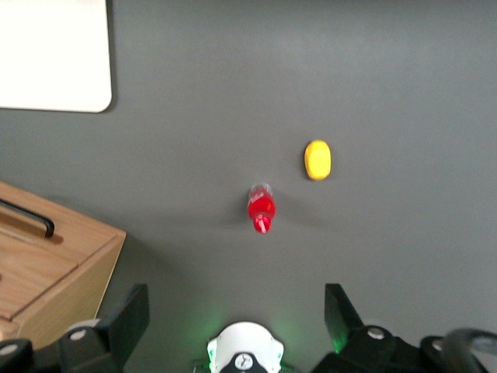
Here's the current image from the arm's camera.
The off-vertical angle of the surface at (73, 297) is 1 deg.
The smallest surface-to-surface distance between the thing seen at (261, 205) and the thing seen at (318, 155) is 81 mm.
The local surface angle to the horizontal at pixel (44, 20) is 0 deg.
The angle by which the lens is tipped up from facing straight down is 14 deg.
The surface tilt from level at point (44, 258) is 89 deg.
